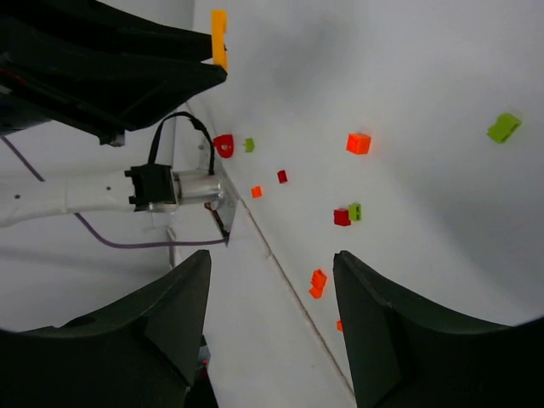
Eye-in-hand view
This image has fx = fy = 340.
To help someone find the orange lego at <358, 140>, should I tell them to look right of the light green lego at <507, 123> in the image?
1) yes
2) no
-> 2
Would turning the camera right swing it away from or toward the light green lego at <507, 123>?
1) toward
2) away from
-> 1
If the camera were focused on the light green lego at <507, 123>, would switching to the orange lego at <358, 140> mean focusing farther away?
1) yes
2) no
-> 1
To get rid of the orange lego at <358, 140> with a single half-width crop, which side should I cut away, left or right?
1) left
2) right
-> 2
